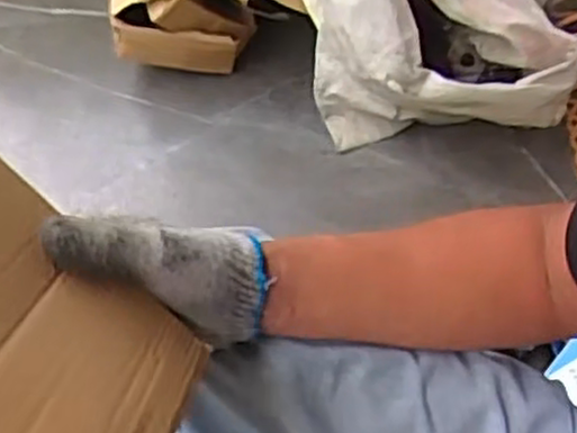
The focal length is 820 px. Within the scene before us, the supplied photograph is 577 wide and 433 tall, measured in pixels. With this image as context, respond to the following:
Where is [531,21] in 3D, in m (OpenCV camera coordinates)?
(0.318, -0.254, 1.079)

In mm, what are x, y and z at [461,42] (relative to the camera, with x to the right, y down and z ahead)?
(267, -268, 1272)

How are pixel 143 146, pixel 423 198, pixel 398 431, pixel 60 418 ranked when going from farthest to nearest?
pixel 143 146
pixel 423 198
pixel 398 431
pixel 60 418

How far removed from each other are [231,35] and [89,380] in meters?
0.99

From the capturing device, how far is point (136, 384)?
1.343 ft

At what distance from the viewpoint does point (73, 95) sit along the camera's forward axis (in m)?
1.44

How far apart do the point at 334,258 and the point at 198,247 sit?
3.72 inches

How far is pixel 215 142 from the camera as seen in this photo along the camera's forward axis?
131.7 cm

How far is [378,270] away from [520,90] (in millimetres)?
640

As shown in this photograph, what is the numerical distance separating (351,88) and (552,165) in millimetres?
313

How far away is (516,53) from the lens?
113.0 cm

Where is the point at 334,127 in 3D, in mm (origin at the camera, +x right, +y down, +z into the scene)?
(71, -136, 1269)

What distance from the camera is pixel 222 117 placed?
4.386ft

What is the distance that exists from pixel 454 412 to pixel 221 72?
958 mm

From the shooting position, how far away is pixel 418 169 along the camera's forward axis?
1.22 m

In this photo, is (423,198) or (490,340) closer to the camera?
(490,340)

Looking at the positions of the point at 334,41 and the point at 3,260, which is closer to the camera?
the point at 3,260

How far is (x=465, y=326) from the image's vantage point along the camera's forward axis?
536 millimetres

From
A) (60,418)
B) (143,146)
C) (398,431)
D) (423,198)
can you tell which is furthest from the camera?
(143,146)

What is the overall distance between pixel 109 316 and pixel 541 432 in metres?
0.30

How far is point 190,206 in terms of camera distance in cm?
124.9

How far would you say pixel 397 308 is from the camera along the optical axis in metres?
0.52

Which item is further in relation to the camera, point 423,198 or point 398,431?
point 423,198
